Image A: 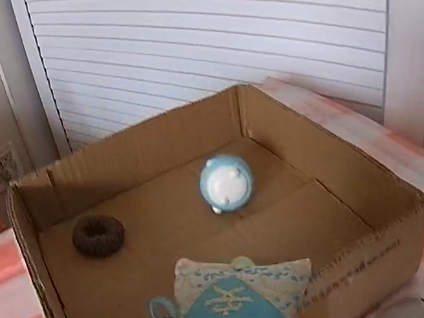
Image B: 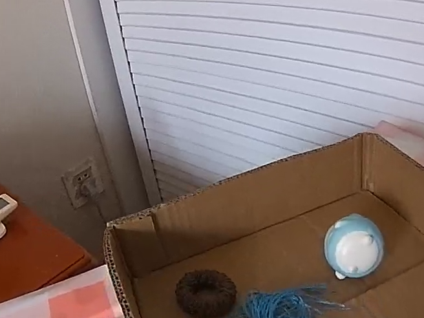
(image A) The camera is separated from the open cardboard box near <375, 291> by 12.8 inches.
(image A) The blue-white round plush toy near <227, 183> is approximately 1.8 inches in width.
